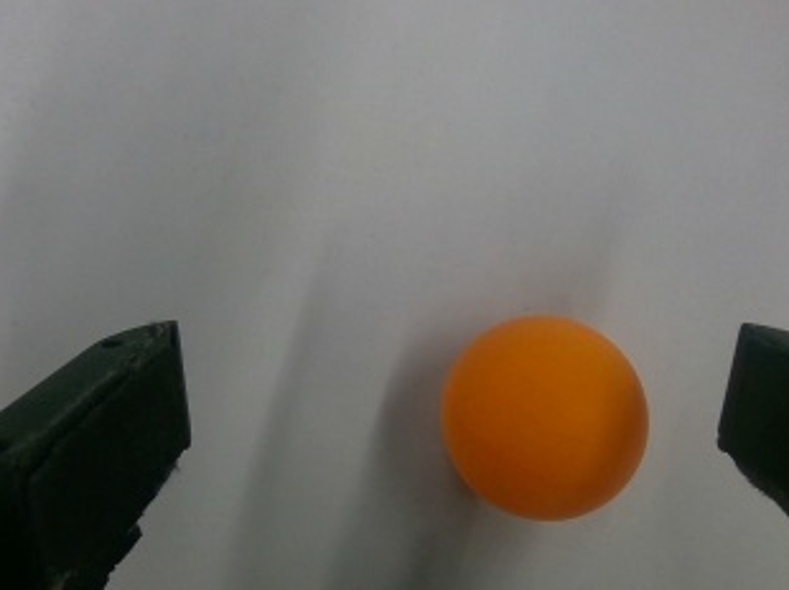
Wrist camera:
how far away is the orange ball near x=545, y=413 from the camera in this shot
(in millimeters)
About 99 millimeters from the camera.

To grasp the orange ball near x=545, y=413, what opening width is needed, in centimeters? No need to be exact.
Around 4 centimeters across.

